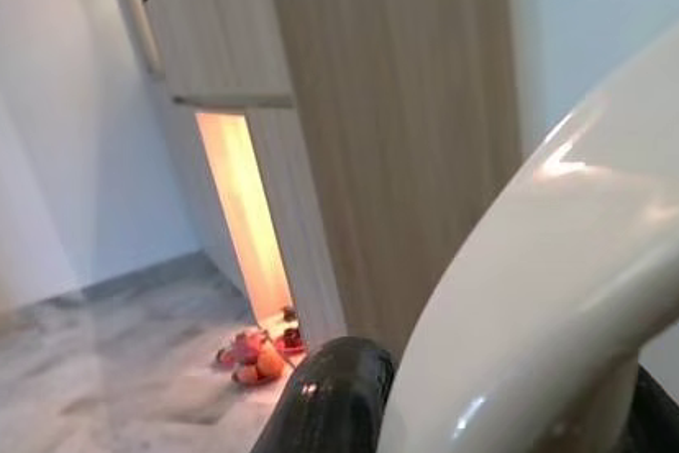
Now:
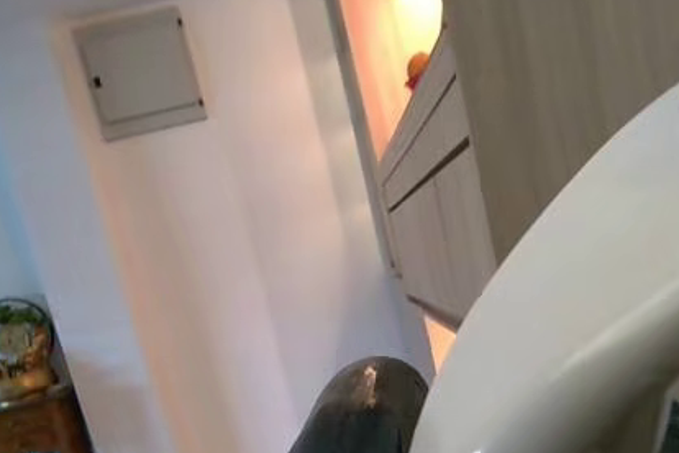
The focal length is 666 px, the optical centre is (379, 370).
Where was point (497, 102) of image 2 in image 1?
out of view
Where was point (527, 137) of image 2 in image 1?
out of view
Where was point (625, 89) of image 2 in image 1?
out of view
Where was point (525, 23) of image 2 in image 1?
out of view
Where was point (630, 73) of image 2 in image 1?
out of view
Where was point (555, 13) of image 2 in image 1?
out of view
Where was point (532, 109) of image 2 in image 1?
out of view
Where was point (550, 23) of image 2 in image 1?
out of view
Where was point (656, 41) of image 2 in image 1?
out of view
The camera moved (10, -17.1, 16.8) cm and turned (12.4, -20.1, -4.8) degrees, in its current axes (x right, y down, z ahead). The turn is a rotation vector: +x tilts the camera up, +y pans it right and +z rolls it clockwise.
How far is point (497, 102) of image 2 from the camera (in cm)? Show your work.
In image 1: out of view, so can't triangulate
Depth ~ 93.3 cm
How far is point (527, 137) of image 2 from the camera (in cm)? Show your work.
In image 1: out of view, so can't triangulate
Depth ~ 93.3 cm
